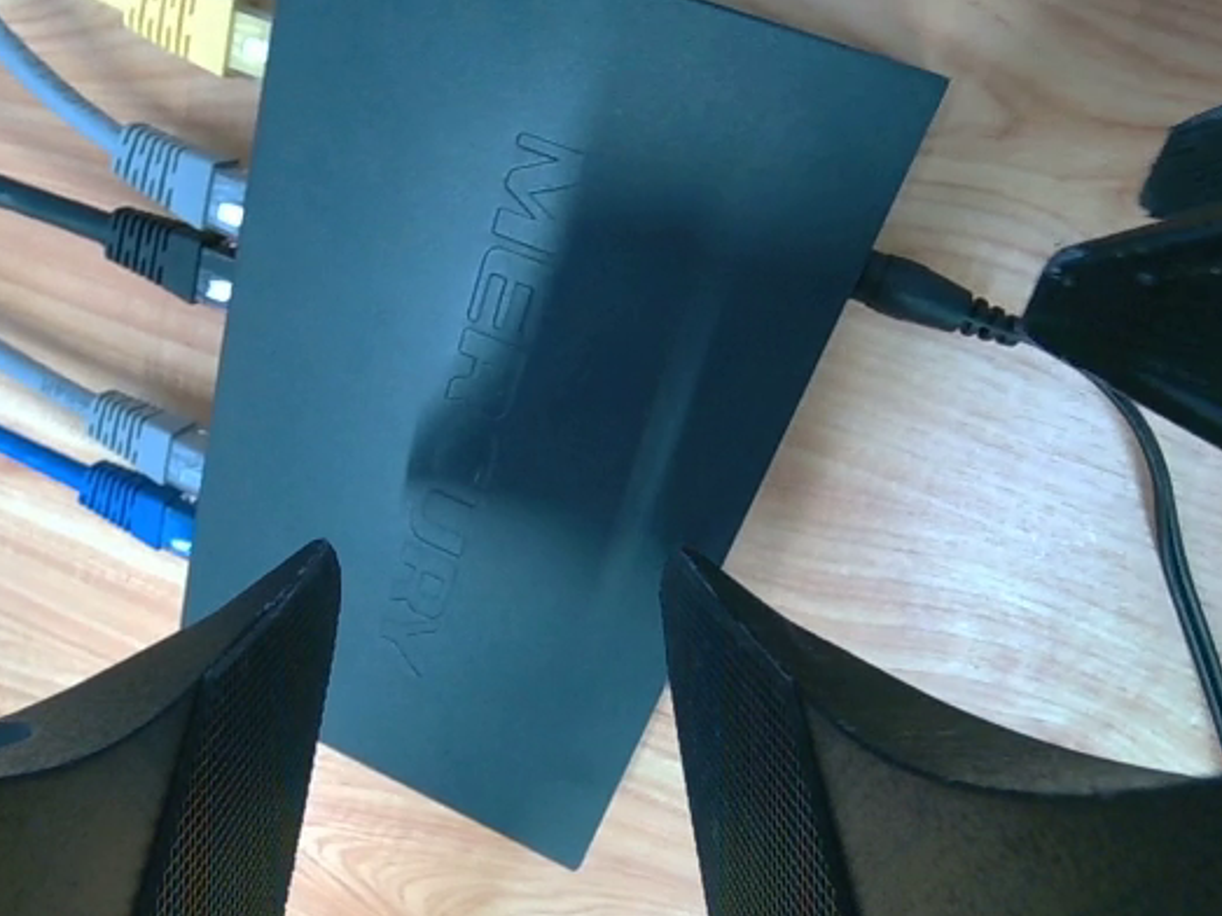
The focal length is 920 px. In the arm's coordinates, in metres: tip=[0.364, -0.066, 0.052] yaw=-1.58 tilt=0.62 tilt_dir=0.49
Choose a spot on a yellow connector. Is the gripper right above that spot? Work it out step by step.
Yellow connector: at (202, 24)
Where the gripper would land: (527, 540)
Offset right in the picture ≈ -0.061 m
Offset up in the picture ≈ 0.086 m
Picture right, in the arm's axes = (cos(yaw), sin(yaw)) = (cos(-1.58), sin(-1.58)) = (-0.009, -1.000)
Picture up, in the arm's axes = (-sin(yaw), cos(yaw)) = (1.000, -0.009)
Move = offset right * picture right + offset up * picture up = -0.061 * (-0.009, -1.000) + 0.086 * (1.000, -0.009) = (0.087, 0.060) m
Target = tip + move = (0.364, -0.066) + (0.087, 0.060) = (0.451, -0.006) m
Distance to move = sqrt(0.087^2 + 0.060^2) = 0.106 m
Lined up (within 0.02 m)? 0.106 >= 0.02, so no
